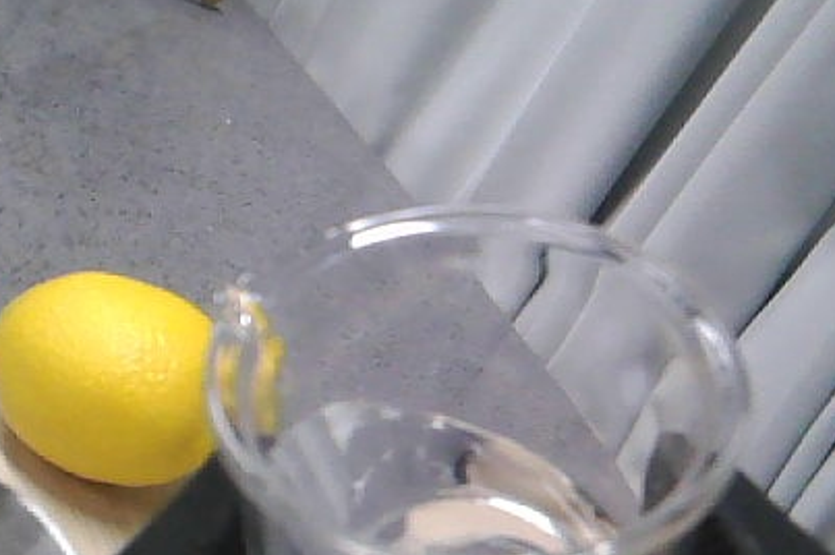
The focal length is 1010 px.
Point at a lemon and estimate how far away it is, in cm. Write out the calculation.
Location: (96, 355)
Endpoints: (98, 271), (101, 481)
Span in pixels = sqrt((101 - 98)^2 + (481 - 271)^2) = 210 px
Physical span ≈ 6.8 cm
Distance from the camera = focal length * physical span / span in pixels = 1010 * 6.8 / 210 = 32.7 cm
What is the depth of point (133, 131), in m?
0.598
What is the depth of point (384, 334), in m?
0.111
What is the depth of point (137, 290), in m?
0.338
